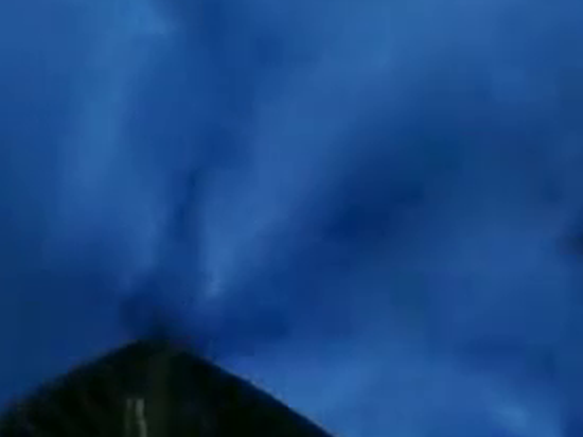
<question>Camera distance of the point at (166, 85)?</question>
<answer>About 12.8cm</answer>
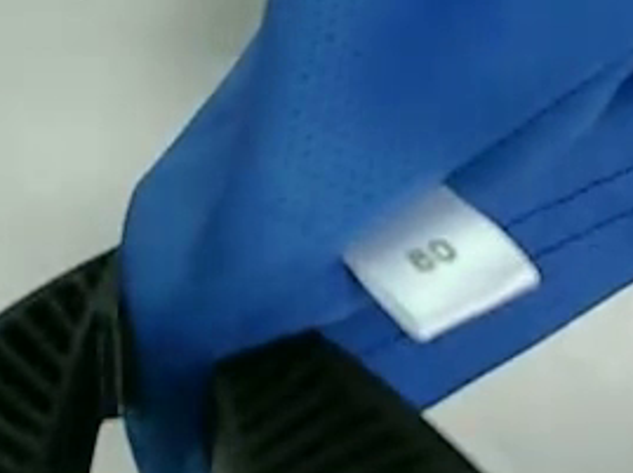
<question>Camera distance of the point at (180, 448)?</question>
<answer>About 13.1cm</answer>
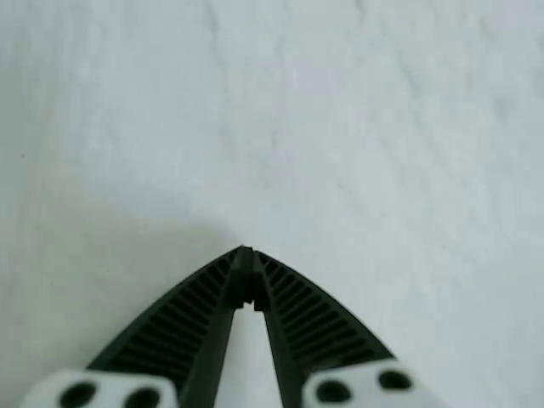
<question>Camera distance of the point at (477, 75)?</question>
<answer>About 14.9cm</answer>
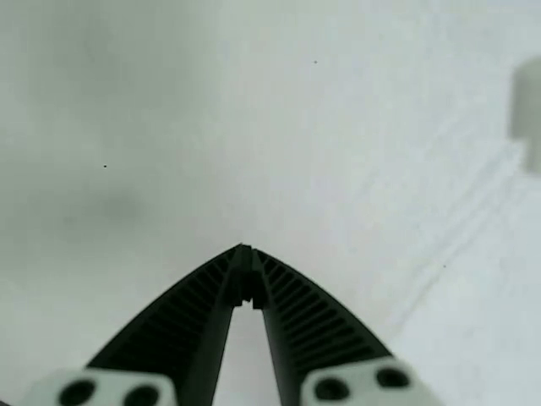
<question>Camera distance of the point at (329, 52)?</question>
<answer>About 15.4cm</answer>
